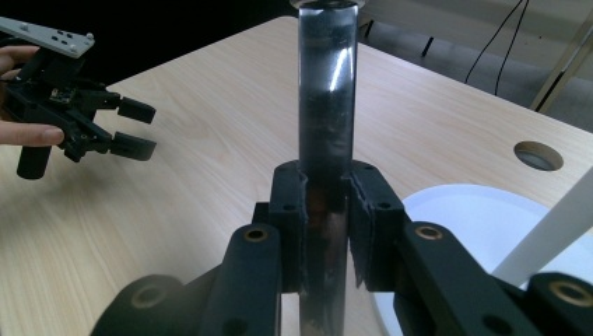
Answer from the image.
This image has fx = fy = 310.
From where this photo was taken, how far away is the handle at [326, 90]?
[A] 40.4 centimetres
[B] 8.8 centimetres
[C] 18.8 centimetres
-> B
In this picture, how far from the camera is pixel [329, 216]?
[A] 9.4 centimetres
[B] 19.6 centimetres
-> A
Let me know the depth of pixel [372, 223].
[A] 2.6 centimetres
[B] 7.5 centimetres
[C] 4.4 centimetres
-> B
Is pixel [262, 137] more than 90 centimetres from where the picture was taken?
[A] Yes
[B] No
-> B
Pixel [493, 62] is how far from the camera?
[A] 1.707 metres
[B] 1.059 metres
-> A
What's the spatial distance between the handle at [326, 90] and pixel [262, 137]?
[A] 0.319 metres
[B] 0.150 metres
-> A
